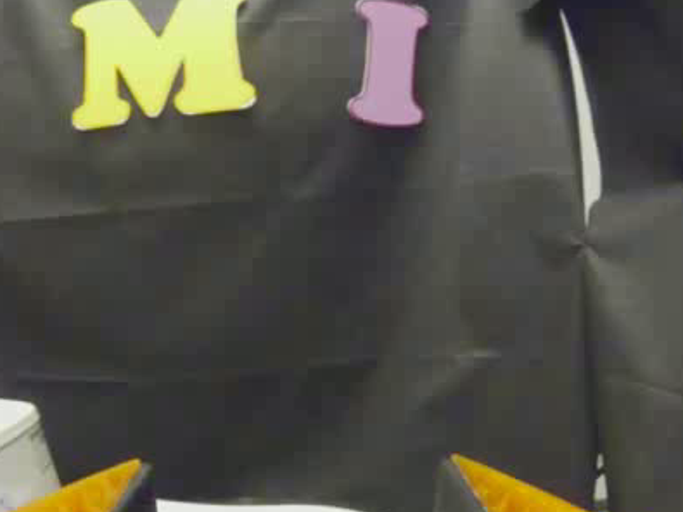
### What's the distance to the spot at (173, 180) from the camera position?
about 1120 millimetres

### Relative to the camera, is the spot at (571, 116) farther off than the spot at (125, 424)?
no

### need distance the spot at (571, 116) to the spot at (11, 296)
about 1297 millimetres

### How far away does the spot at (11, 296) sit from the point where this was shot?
about 1138 millimetres

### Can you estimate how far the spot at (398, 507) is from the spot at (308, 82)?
about 1110 millimetres

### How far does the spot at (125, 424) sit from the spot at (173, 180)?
about 648 millimetres

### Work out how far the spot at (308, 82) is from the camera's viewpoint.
about 1119 millimetres

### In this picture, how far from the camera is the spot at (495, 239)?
about 1112 millimetres

